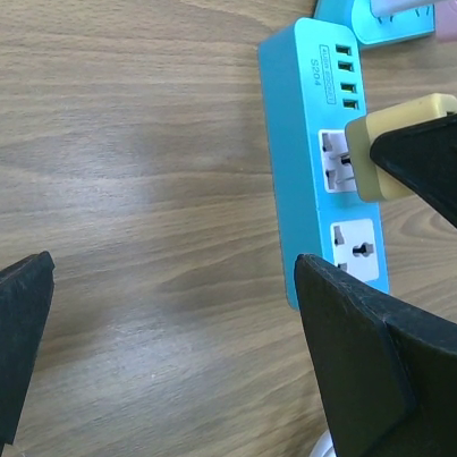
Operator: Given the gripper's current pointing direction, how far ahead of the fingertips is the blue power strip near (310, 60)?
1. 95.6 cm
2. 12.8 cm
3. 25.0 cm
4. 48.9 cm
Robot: 2
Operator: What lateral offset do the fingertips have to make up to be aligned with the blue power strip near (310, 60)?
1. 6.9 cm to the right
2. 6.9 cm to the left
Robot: 1
